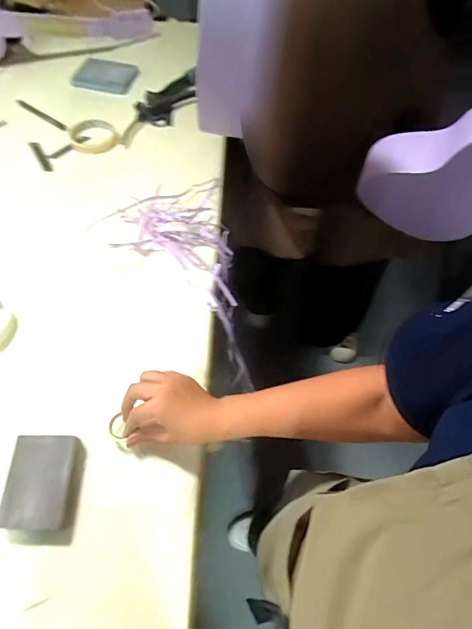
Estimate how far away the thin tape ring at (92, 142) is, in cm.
80.3
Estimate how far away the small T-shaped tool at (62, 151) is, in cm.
77.7
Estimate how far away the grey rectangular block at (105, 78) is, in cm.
89.4
